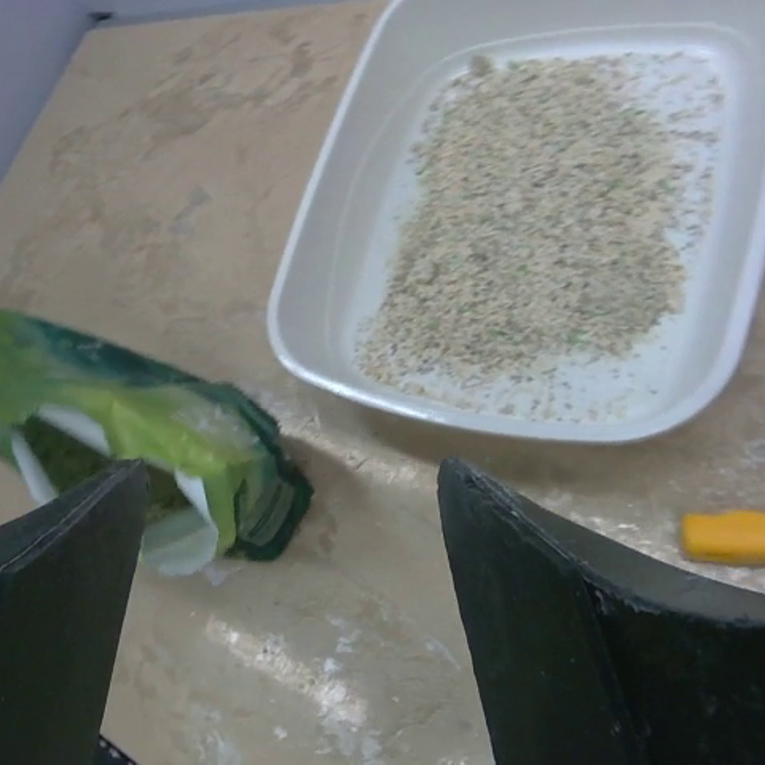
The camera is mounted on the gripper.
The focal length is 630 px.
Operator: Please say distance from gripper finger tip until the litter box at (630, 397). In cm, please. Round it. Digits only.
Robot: 31
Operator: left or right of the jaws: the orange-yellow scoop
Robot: right
